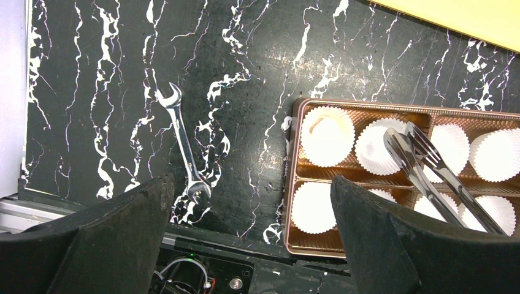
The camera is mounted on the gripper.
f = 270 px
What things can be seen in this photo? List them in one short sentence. There is a wrench, a brown divided tray with white paper liners, metal tongs, a yellow flat object, some wires and two dark gripper fingers.
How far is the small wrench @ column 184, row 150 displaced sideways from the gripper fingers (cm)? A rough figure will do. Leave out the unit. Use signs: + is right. -10
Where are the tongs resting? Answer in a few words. On the brown plastic tray
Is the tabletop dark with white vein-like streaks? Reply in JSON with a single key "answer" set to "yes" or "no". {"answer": "yes"}
